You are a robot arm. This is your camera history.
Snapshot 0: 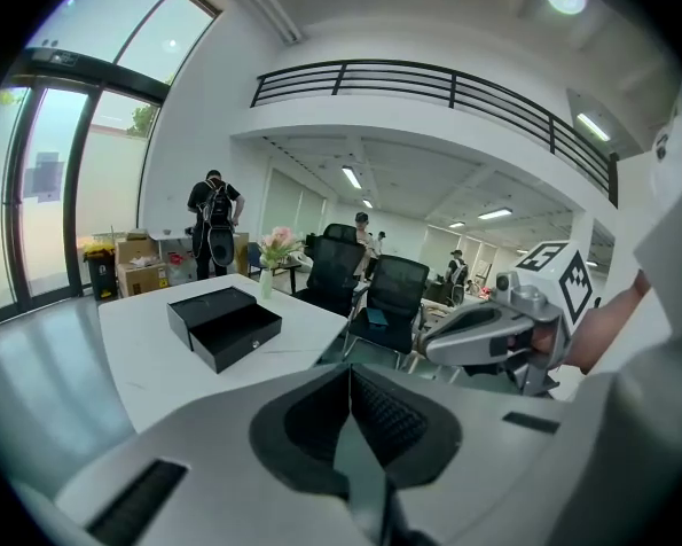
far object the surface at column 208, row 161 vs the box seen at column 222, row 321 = the surface at column 208, row 161
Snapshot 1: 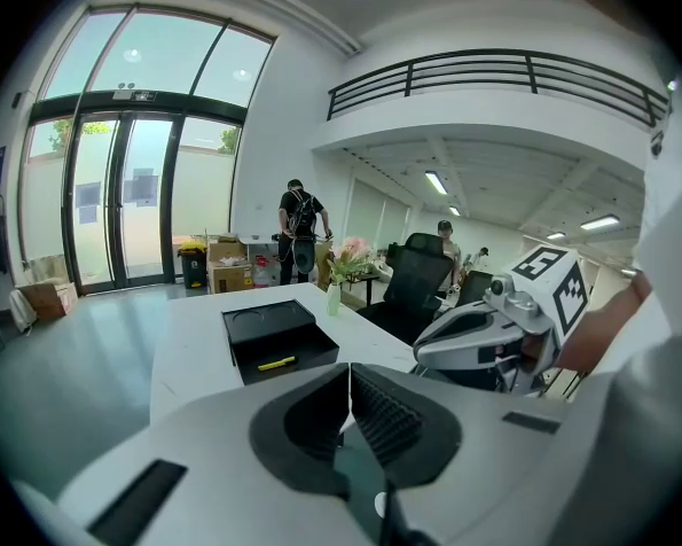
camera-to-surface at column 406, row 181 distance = 4.18 metres
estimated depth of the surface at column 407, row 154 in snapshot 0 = 2.43 metres
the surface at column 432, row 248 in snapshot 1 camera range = 1.33 metres
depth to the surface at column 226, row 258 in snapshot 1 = 2.10 metres
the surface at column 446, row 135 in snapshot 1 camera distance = 1.77 metres
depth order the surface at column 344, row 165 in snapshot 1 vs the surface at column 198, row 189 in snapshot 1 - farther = the surface at column 344, row 165 in snapshot 1
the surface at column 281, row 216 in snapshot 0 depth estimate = 4.26 metres
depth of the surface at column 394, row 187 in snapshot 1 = 4.64 metres
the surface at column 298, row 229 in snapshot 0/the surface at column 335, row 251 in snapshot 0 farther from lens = the surface at column 298, row 229 in snapshot 0
